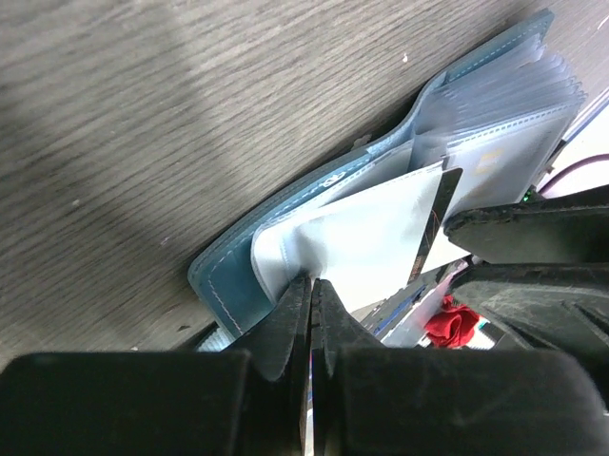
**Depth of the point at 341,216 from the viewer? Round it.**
~12cm

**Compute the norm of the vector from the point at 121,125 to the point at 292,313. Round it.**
~6cm

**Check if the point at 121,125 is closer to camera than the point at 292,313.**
Yes

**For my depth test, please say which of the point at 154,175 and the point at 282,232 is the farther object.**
The point at 282,232

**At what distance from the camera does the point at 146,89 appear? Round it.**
~6cm

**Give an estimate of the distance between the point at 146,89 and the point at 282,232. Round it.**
~6cm

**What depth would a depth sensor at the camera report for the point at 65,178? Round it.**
~6cm

